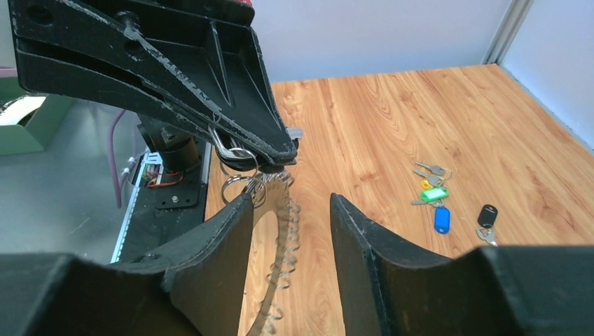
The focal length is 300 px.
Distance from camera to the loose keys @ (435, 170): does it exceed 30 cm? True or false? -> True
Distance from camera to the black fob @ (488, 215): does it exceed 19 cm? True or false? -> True
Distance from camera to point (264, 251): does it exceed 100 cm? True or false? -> False
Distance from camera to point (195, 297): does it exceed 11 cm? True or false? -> False
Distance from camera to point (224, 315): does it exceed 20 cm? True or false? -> False
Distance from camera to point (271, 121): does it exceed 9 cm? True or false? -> True
